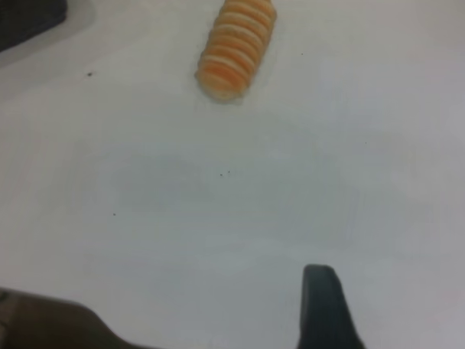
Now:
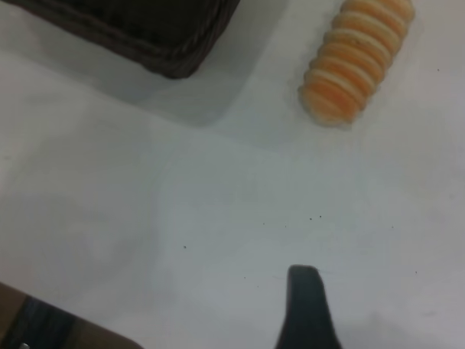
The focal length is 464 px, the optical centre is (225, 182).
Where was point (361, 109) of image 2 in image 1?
[247, 85]
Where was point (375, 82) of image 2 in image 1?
[255, 63]
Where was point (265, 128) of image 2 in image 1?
[173, 111]
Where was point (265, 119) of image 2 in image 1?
[171, 104]
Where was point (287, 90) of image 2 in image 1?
[186, 80]
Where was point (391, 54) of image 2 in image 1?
[263, 42]
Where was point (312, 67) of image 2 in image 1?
[203, 56]
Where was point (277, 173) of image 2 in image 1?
[187, 144]
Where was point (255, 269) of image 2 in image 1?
[180, 222]
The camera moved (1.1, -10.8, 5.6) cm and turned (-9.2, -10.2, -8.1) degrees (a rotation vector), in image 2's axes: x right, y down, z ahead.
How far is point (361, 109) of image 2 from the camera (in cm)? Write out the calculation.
Same point in image 1: (247, 85)
Lens distortion: small
Corrected for the turn = (247, 85) rotated by (9.2, 10.2, 8.1) degrees = (355, 10)
Shift in y = 10 − 109 = -99 px
Pixels from centre = 10 − 182 = -172 px
Depth = (focal length × move down − pixels from centre × move ahead) ÷ shift = (464 × (-10.8) − (-172) × 5.6) ÷ (-99) = (-5011.2 − (-963.2)) ÷ (-99) = -4048 ÷ (-99) = 40.9 cm
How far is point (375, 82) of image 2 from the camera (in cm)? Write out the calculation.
Same point in image 1: (255, 63)
Lens distortion: small
Corrected for the turn = (255, 63) rotated by (9.2, 10.2, 8.1) degrees = (368, -14)
Shift in y = -14 − 82 = -96 px
Pixels from centre = -14 − 182 = -196 px
Depth = (focal length × move down − pixels from centre × move ahead) ÷ shift = (464 × (-10.8) − (-196) × 5.6) ÷ (-96) = (-5011.2 − (-1097.6)) ÷ (-96) = -3913.6 ÷ (-96) = 40.8 cm
